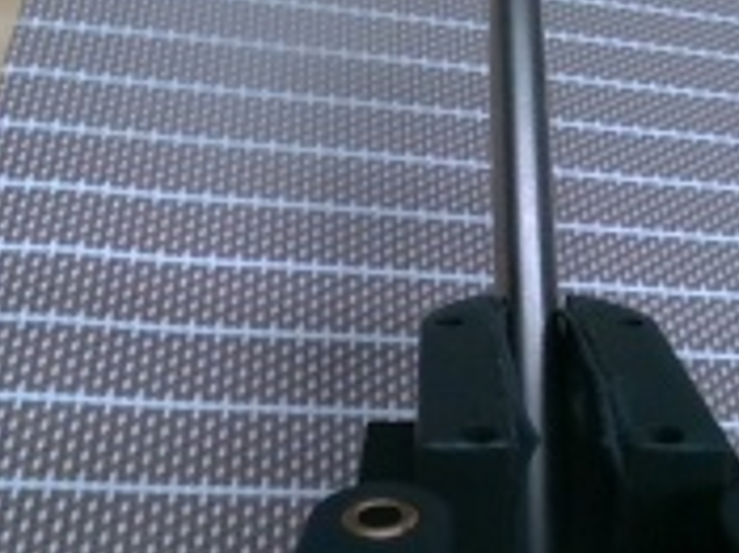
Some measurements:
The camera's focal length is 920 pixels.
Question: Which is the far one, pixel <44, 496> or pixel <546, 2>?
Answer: Pixel <546, 2>

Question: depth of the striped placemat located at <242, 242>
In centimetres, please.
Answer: Approx. 14.9 centimetres

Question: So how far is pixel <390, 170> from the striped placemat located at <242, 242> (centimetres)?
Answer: Approx. 3.0 centimetres

